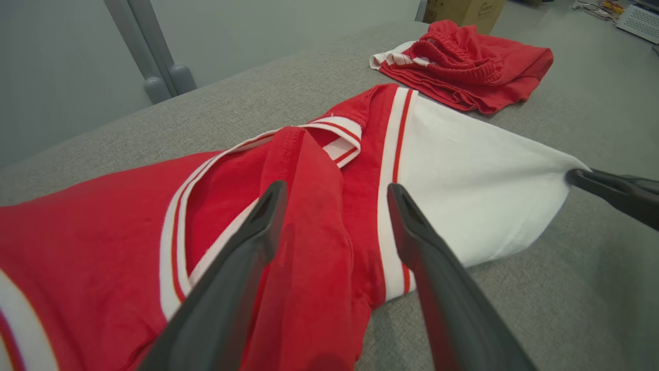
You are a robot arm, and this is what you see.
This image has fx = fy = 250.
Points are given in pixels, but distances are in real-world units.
How long would a straight line from the point at column 243, row 60 to the point at column 552, row 316 be?
0.669 m
how far the point at column 451, row 275 from the point at column 142, row 104
0.608 m
the depth at the point at column 451, row 275?
0.068 m
